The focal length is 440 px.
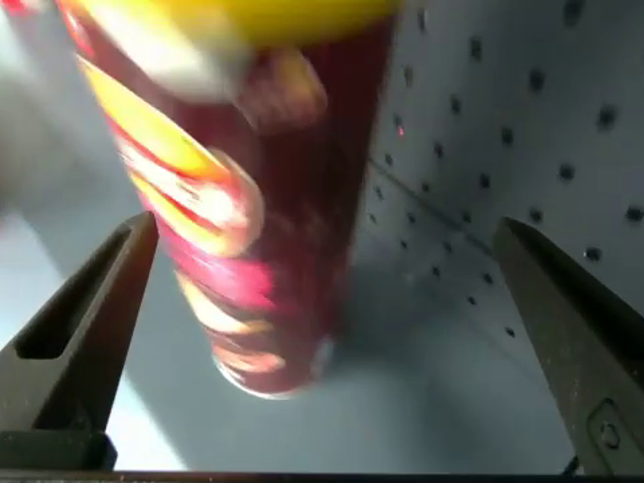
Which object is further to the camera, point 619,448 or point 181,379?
point 181,379

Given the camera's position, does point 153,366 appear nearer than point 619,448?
No

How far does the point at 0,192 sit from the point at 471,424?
34.4 centimetres

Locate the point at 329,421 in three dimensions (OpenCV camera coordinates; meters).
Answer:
(0.004, 0.097, 0.236)

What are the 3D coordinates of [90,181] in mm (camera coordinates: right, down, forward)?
(-170, -44, 310)

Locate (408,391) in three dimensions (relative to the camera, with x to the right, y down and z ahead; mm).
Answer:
(48, 84, 248)

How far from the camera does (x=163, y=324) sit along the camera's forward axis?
0.867 ft

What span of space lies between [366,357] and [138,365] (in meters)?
0.13

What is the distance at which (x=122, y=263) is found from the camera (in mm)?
96

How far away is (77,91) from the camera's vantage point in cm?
36.5

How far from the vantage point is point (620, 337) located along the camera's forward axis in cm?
8.5

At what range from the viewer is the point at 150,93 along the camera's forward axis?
89mm

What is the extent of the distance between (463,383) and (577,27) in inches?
7.20

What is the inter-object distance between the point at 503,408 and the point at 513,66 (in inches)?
6.99

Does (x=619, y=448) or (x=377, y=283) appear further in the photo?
(x=377, y=283)

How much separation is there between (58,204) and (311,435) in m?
0.23

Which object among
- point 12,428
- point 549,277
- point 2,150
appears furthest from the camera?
point 2,150

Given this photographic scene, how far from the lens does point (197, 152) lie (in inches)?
3.90

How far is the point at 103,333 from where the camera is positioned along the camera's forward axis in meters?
0.09

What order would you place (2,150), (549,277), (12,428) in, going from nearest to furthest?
(12,428), (549,277), (2,150)

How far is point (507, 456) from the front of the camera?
23.2 centimetres

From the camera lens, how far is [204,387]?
0.799ft

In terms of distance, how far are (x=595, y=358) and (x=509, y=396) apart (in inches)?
7.34
